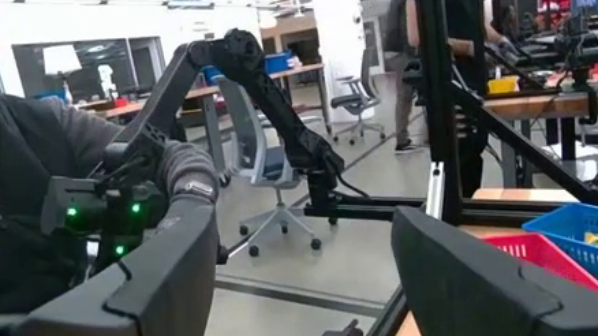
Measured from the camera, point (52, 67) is 3.45 metres away.
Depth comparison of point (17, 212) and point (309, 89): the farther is point (309, 89).
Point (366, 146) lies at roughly 4.84 metres from the camera.
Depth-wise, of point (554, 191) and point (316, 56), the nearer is point (554, 191).
